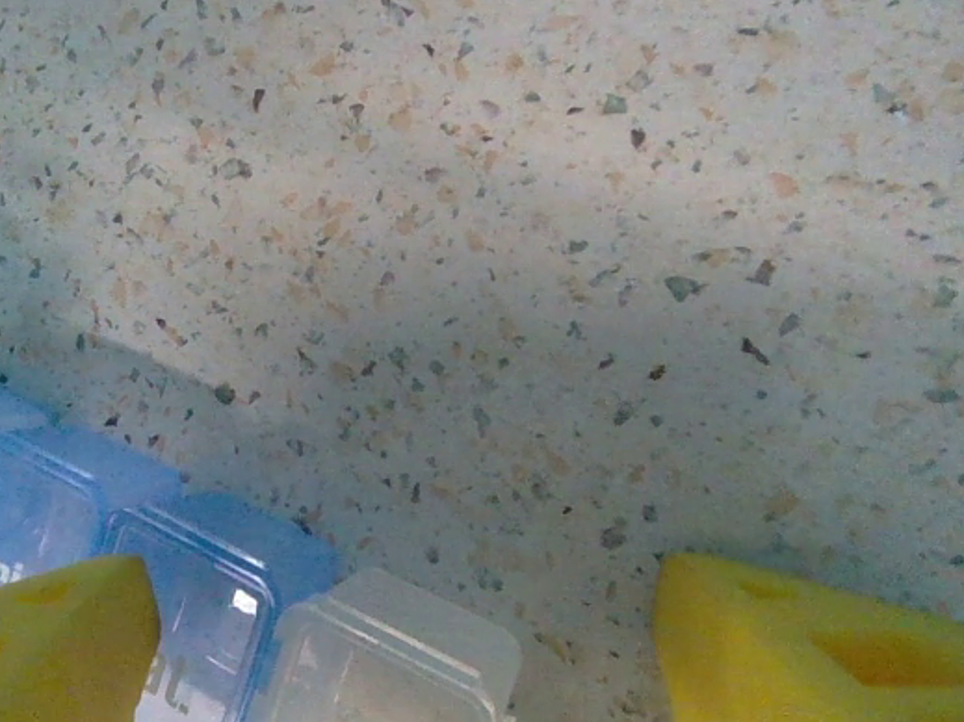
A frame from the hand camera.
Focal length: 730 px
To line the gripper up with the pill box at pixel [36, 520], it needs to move 5 centimeters left.
